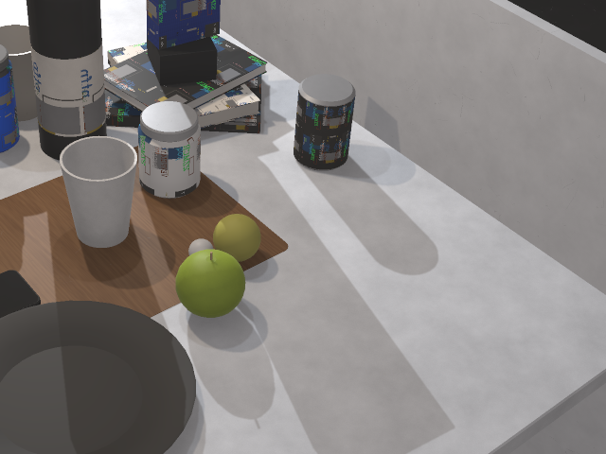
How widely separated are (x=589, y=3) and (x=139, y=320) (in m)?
2.816

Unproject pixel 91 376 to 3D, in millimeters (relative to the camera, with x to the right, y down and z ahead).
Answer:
(-221, 157, 1151)

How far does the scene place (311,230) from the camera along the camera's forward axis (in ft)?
4.491

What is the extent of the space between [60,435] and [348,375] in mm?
308

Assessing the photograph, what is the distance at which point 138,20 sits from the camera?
173.8cm

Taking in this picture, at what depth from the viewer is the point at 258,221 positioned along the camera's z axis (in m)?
1.374

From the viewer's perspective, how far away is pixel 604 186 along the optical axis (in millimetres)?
1398

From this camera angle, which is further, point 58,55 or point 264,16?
point 264,16

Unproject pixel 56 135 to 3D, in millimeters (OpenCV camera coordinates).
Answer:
(-317, -118, 1417)

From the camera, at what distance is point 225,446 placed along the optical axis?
109.8cm

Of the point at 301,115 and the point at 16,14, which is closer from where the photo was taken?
the point at 301,115

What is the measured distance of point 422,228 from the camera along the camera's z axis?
138.8cm

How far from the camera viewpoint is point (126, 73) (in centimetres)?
151.3

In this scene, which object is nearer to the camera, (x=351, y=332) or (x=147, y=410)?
(x=147, y=410)

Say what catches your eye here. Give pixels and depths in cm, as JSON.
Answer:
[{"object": "cup", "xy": [99, 198], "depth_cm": 125.4}, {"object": "box", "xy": [184, 61], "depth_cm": 148.2}]

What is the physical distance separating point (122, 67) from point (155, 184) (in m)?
0.231

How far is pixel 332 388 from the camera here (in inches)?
46.03

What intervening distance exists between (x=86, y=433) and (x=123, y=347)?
11.9 centimetres
